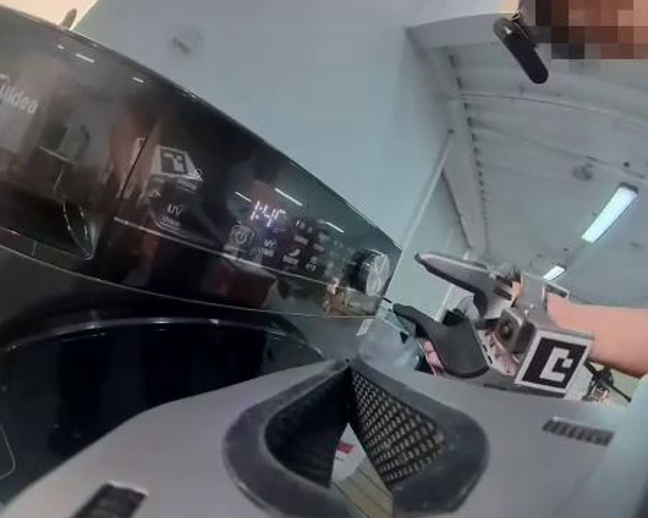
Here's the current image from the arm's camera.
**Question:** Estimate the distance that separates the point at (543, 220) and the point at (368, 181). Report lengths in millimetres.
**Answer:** Best guess: 3198 millimetres.

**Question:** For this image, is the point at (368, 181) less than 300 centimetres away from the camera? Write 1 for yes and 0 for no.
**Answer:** 1

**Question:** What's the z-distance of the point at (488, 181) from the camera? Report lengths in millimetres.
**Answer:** I'd estimate 2492 millimetres.

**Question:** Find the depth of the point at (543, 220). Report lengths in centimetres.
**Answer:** 234.5 centimetres from the camera.

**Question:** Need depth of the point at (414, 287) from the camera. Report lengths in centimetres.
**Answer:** About 302.5 centimetres from the camera.

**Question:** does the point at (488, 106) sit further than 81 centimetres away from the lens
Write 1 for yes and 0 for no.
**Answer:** 1

